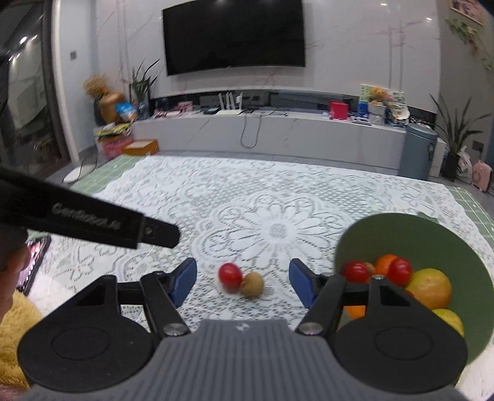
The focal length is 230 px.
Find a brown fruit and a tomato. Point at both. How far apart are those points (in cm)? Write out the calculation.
Brown fruit: pixel (253, 284), depth ≈ 24.6 cm
Tomato: pixel (230, 276), depth ≈ 25.3 cm
Offset in the image plane ≈ 2.6 cm
Depth offset = 25.3 − 24.6 = 0.7 cm
Straight-line distance = √(offset in the image plane² + depth offset²) = √(2.6² + 0.7²) = 2.7 cm
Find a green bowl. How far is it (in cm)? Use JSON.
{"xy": [416, 238], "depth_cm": 22.7}
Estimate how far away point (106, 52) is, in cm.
181.9
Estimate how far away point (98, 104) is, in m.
2.030
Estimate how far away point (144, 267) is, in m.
0.296
